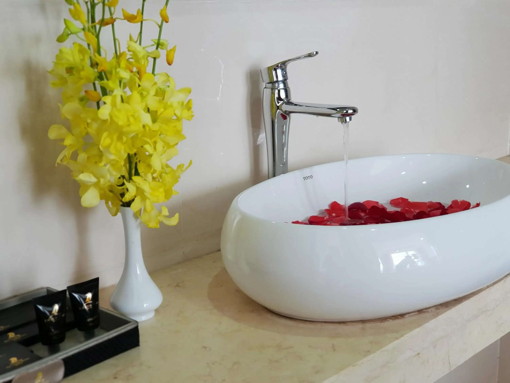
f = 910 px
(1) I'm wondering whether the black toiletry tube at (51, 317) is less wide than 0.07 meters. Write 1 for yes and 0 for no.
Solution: 1
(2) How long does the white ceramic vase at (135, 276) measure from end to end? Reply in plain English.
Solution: Physically, the white ceramic vase at (135, 276) is about 0.17 meters in length.
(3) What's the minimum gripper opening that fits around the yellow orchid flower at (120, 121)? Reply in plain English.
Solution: The yellow orchid flower at (120, 121) measures 0.21 meters across.
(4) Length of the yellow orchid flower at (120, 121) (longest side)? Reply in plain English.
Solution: Based on the photo, the length of the yellow orchid flower at (120, 121) is estimated at 0.34 meters.
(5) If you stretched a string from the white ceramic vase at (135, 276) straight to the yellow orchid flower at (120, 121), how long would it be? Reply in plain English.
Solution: From the white ceramic vase at (135, 276) to the yellow orchid flower at (120, 121) it is 0.26 meters.
